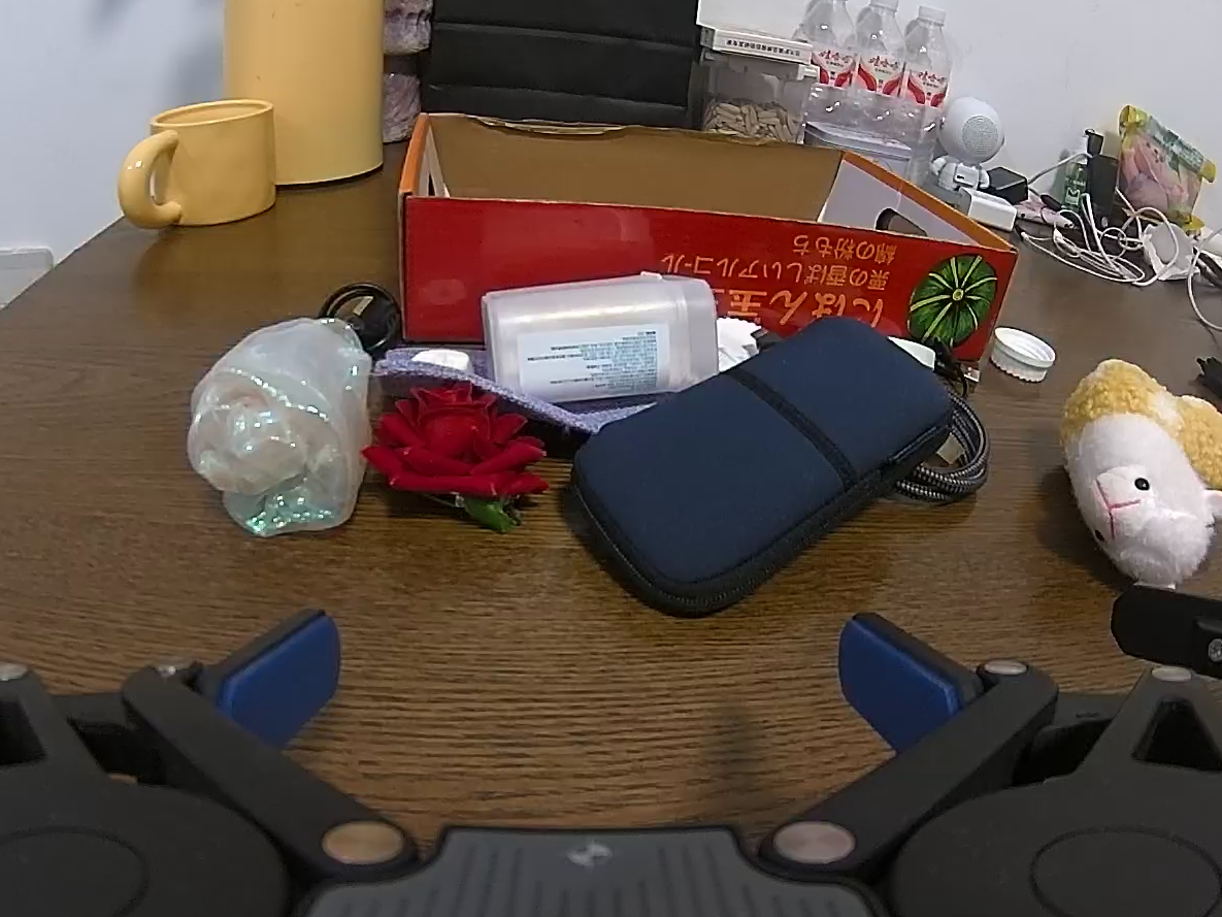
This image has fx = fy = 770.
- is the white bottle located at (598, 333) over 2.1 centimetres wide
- yes
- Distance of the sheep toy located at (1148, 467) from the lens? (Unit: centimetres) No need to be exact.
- I'd say 24 centimetres.
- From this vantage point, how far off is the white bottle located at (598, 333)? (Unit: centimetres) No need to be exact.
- It's about 27 centimetres away.
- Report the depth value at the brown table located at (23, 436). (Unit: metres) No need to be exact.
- Its depth is about 0.26 metres.
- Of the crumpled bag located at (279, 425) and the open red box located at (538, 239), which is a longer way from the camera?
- The open red box lies farther out.
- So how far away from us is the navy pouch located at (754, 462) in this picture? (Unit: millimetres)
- The camera is 237 millimetres from the navy pouch located at (754, 462).
